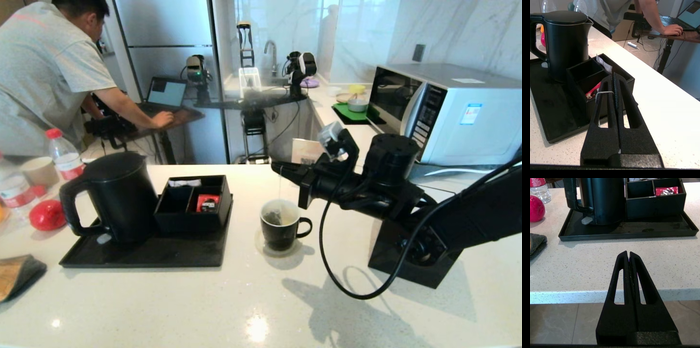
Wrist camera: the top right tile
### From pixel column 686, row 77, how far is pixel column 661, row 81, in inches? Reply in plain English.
Between pixel column 686, row 77 and pixel column 661, row 81, the distance is 50.0 in.

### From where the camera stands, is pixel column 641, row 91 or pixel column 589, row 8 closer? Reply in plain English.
Between pixel column 641, row 91 and pixel column 589, row 8, the lens is nearest to pixel column 641, row 91.

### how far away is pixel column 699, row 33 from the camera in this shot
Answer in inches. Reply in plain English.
Measured from the camera, pixel column 699, row 33 is 46.9 in away.

